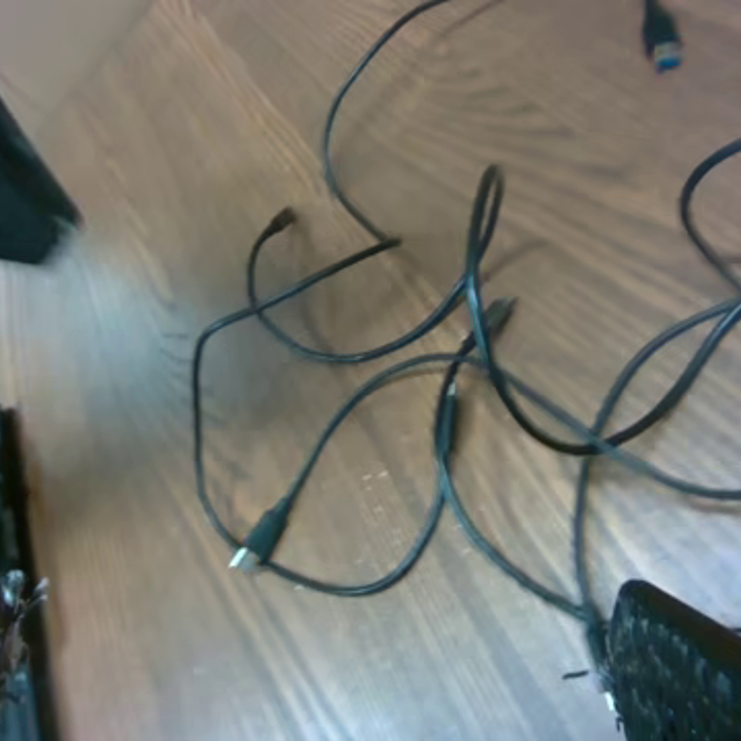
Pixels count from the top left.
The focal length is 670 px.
Is the small plug at (268, 532) located on the left relative to the gripper in this image? Answer yes or no.

Yes.

How far to go forward till I'm level with the small plug at (268, 532)?

252 millimeters.

